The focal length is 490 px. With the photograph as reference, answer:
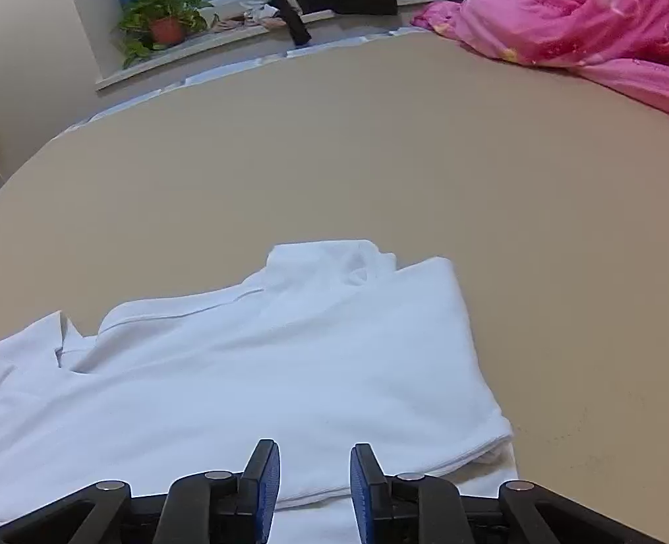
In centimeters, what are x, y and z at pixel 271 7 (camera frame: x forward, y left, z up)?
(181.8, 24.6, 110.2)

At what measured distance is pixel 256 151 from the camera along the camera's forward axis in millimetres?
723

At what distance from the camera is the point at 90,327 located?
44.1 cm

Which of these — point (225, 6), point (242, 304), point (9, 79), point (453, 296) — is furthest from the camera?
point (225, 6)

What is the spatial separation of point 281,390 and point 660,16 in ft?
2.888

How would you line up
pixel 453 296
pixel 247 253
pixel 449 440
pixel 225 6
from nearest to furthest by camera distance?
pixel 449 440, pixel 453 296, pixel 247 253, pixel 225 6

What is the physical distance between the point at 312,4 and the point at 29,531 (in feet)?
6.912

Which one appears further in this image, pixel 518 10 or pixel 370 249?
pixel 518 10

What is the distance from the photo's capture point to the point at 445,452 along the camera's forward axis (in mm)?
236

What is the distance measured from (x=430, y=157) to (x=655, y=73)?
0.463 meters

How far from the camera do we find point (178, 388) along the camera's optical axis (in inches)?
12.24

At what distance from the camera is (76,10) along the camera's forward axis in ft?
5.460

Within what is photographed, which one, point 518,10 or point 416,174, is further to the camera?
point 518,10

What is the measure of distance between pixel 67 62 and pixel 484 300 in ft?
6.923

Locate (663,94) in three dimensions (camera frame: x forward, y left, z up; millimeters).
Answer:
(627, -525, 304)

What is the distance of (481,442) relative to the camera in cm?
23.3

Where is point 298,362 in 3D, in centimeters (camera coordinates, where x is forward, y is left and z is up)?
(30.9, 2.3, -5.8)

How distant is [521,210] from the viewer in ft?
1.503

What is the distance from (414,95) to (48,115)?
1.795m

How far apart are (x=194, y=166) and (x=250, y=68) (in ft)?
2.371

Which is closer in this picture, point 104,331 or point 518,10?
point 104,331

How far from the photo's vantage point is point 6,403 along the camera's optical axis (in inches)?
13.18

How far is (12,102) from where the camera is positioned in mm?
1765
